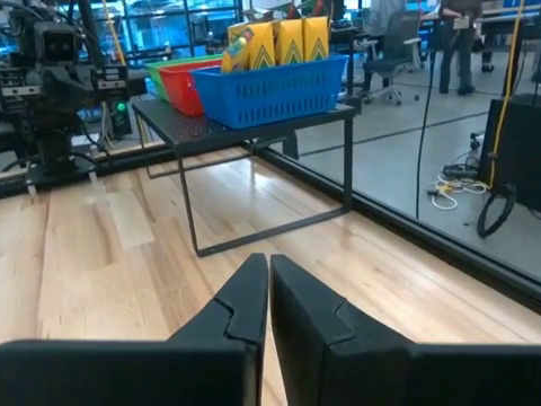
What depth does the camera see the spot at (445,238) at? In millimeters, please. 399 mm.
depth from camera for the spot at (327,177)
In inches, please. The depth is 22.1 in.
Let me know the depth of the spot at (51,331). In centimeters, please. 31.6 cm from the camera.
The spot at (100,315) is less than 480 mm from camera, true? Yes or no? yes
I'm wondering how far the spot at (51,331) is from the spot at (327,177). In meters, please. About 0.407 m apart.
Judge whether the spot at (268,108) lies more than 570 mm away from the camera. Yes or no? no
